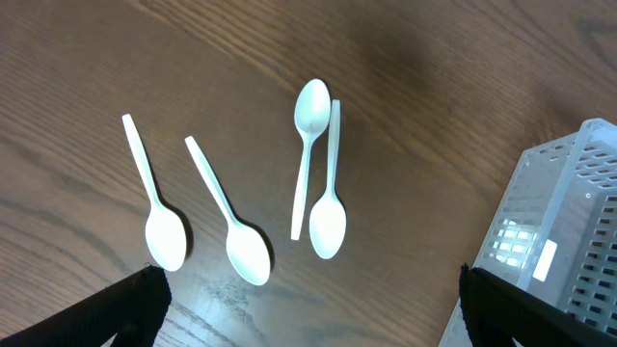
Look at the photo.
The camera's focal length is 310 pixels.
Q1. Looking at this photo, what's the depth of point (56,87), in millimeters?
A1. Close to 323 mm.

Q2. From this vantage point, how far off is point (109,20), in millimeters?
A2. It's 335 mm away.

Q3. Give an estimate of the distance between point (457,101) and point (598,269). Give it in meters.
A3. Around 0.226 m, point to point.

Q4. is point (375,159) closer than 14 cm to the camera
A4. Nope

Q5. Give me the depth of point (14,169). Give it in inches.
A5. I'd say 12.3 in.

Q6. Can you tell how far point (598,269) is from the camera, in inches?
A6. It's 12.6 in away.

